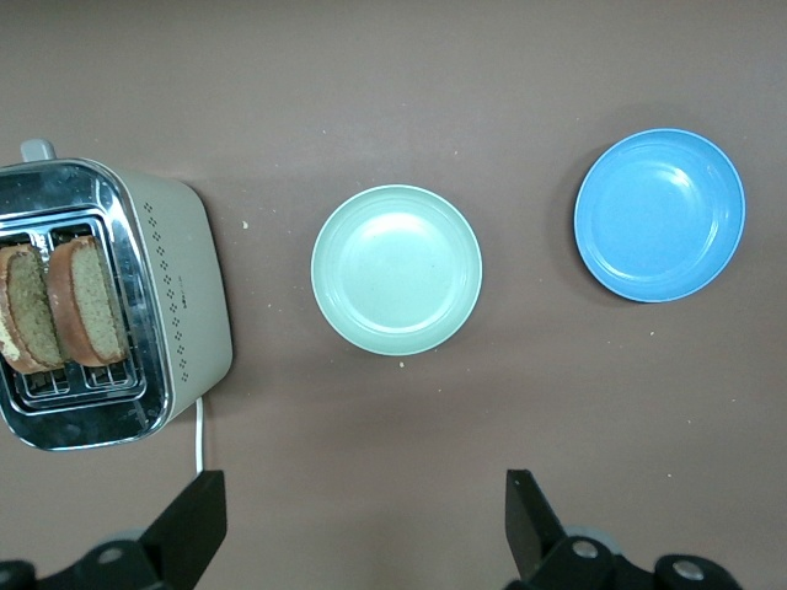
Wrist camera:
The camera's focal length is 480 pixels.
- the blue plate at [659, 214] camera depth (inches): 22.0
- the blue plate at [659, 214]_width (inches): 7.8
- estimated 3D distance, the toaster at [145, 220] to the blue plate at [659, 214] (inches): 21.6
